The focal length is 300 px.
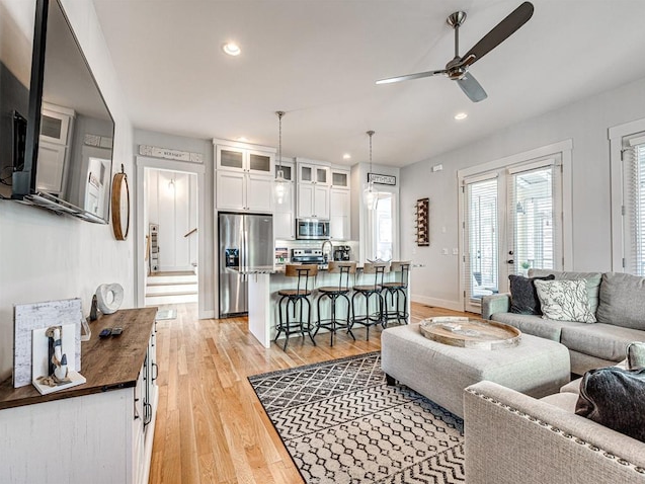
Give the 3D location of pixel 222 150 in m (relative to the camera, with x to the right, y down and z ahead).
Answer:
(-1.67, -1.53, 5.03)

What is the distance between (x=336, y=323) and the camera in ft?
12.7

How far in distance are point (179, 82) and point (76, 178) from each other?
224cm

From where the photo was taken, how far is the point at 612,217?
3442mm

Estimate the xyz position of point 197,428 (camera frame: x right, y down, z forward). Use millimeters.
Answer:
(-810, 1216, 1963)

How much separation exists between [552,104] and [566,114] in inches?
9.5

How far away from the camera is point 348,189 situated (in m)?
6.62

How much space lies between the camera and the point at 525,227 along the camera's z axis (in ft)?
14.4

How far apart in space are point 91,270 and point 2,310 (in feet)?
4.20

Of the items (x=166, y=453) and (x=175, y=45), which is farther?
(x=175, y=45)

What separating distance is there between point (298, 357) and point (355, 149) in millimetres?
3815

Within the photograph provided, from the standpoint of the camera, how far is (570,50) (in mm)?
2725

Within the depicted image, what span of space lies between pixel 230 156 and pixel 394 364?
422 cm

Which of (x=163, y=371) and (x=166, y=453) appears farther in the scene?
(x=163, y=371)

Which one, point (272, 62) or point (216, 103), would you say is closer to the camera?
point (272, 62)

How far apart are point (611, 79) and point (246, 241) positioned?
202 inches

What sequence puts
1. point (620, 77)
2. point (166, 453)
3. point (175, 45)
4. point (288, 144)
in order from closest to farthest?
point (166, 453), point (175, 45), point (620, 77), point (288, 144)

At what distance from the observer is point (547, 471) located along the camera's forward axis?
2.89 feet

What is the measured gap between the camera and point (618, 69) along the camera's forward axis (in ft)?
10.1

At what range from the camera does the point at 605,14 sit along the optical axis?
2.31 m

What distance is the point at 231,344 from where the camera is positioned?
11.9 feet

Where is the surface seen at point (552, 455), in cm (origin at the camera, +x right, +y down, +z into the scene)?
(66, 61, 87)

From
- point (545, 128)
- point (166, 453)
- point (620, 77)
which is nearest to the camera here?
point (166, 453)
